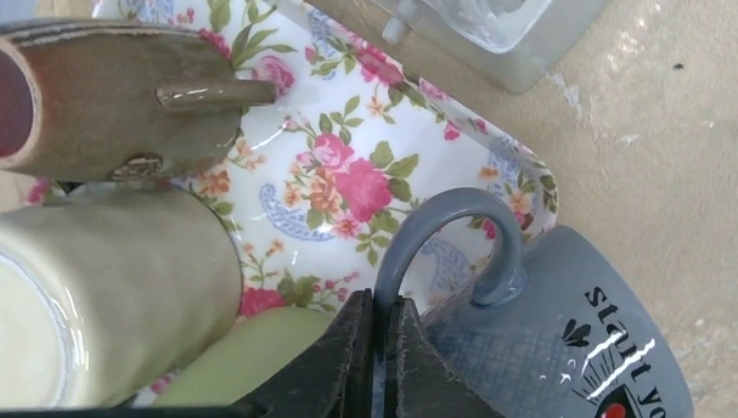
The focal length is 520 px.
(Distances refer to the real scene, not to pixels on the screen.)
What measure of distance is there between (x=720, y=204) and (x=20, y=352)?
25.6 cm

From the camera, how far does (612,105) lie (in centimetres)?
19.1

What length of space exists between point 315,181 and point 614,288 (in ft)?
0.46

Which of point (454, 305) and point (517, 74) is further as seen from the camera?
point (517, 74)

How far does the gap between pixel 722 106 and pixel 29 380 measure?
0.862 ft

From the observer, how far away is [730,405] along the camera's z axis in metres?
0.20

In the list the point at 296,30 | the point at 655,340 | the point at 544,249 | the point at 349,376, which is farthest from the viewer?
the point at 296,30

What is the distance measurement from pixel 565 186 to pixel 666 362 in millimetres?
96

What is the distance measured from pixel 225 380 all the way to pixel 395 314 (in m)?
0.10

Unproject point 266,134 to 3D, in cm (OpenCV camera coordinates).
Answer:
(-4.5, -3.3, 23.6)

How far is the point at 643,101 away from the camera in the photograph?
187 mm

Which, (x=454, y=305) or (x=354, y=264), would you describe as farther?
(x=354, y=264)

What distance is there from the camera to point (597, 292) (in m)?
0.13

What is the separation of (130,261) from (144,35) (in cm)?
8.4

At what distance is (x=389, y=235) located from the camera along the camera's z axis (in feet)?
0.74

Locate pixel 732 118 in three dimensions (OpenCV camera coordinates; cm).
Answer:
(13.2, -3.3, 17.8)

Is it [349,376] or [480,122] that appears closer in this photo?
[349,376]

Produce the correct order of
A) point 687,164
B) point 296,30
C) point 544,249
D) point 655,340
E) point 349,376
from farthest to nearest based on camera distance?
point 296,30 > point 687,164 > point 544,249 > point 655,340 > point 349,376

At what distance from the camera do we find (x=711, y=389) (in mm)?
198

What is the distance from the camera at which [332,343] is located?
10.4 centimetres

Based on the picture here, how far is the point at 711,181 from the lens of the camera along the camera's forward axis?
0.18 meters

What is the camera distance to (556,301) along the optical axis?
0.13 meters

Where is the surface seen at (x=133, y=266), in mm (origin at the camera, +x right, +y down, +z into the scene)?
(-86, 21, 198)
